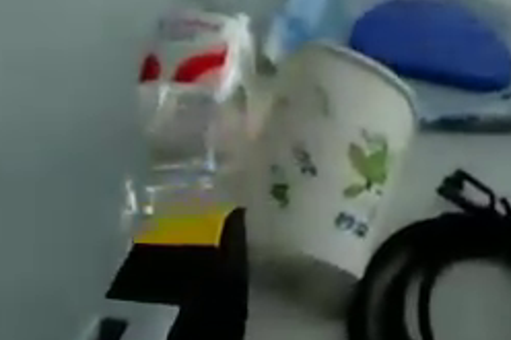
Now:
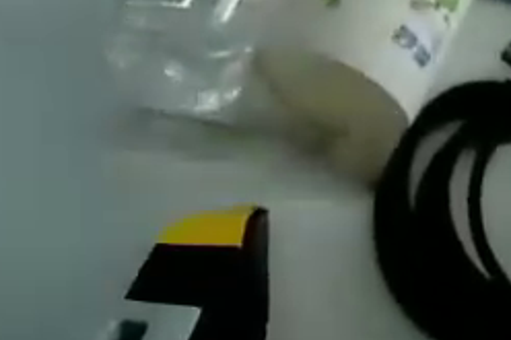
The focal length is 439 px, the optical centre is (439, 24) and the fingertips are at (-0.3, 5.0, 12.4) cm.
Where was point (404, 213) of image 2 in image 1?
[366, 333]
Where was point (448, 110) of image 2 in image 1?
[394, 249]
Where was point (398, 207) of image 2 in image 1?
[362, 329]
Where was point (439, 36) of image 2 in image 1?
[374, 207]
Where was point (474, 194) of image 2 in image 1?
[423, 313]
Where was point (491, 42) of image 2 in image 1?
[429, 176]
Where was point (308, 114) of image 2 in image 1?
[277, 268]
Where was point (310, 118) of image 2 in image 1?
[278, 271]
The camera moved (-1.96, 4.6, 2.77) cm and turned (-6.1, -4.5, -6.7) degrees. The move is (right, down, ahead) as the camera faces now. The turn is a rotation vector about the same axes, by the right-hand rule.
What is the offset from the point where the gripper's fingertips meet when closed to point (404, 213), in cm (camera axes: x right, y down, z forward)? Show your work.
In image 1: (366, 333)
Lens distortion: too large to triangulate
Estimated depth: about 13.0 cm
Right of the camera: about -1.1 cm
Down from the camera: about 6.0 cm
Offset = (right, down, depth) - fingertips = (-1.1, 6.0, 13.0) - (-0.3, 5.0, 12.4) = (-0.8, 1.0, 0.6) cm
If I closed now, would that point be between the fingertips? maybe
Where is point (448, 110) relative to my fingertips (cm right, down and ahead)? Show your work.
In image 1: (394, 249)
Lens distortion: too large to triangulate
Estimated depth: about 16.2 cm
Right of the camera = (x - centre x) * depth / focal length = (448 - 439) * 16.2 / 439 = 0.3 cm
Down from the camera = (y - centre y) * depth / focal length = (110 - 24) * 16.2 / 439 = 3.2 cm
Offset = (right, down, depth) - fingertips = (0.3, 3.2, 16.2) - (-0.3, 5.0, 12.4) = (0.6, -1.8, 3.8) cm
If I closed now, would that point be between the fingertips? no
